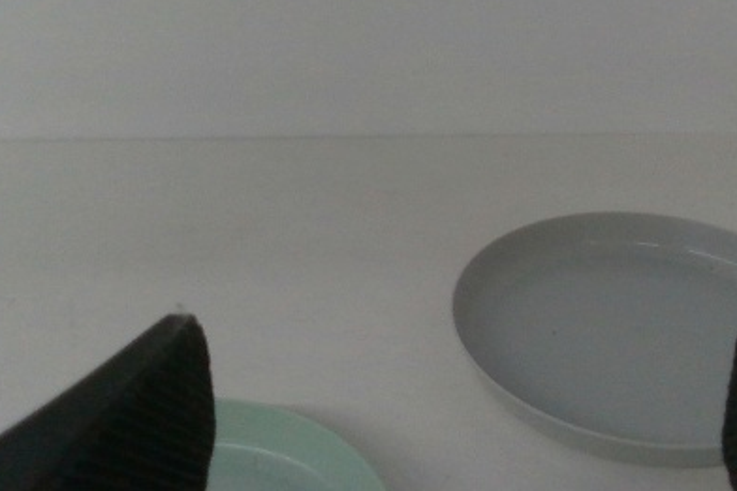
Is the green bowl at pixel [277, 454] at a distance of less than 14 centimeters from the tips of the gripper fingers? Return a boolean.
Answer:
false
